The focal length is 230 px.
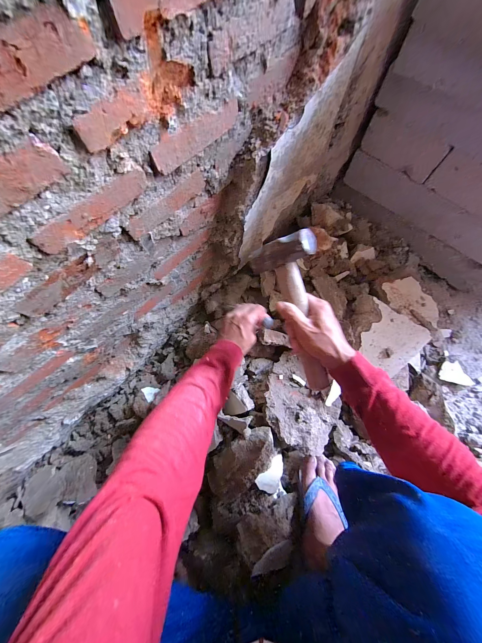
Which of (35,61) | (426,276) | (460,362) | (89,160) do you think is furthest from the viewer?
(426,276)

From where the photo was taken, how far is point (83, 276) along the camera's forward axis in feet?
1.103

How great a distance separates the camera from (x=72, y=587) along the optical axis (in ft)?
0.548

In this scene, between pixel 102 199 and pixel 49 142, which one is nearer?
pixel 49 142

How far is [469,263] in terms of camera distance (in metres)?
0.686

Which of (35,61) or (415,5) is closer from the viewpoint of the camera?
(35,61)

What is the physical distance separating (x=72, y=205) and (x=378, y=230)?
0.836 meters

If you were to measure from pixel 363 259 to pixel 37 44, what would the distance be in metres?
0.767

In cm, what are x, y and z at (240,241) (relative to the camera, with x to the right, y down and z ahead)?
(-0.1, -18.3, 53.0)

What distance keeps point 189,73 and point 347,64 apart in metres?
0.304

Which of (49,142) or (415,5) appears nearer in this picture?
(49,142)

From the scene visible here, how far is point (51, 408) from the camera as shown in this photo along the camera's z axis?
50.9cm

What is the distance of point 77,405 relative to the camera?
0.547 m

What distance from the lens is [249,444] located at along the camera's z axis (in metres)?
0.487

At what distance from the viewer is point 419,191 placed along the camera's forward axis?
2.149 ft

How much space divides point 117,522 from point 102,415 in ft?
1.650

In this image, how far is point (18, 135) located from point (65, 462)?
0.715 m

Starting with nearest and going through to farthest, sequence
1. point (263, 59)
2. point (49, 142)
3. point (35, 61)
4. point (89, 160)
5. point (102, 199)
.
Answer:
point (35, 61)
point (49, 142)
point (89, 160)
point (102, 199)
point (263, 59)

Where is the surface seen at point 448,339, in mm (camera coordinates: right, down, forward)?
(633, 54, 709)

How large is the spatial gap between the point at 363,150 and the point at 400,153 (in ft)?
0.327

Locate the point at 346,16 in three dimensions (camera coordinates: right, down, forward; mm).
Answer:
(155, -449, 341)

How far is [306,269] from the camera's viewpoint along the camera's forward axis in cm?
67.4

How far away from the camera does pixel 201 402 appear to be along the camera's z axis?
356 mm
